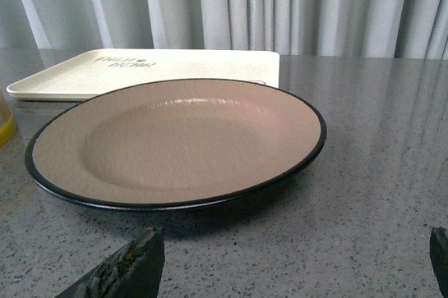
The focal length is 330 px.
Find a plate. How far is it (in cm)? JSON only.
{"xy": [177, 139], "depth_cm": 30.5}
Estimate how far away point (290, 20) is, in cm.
65.9
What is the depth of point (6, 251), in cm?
20.5
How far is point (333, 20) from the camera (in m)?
0.657
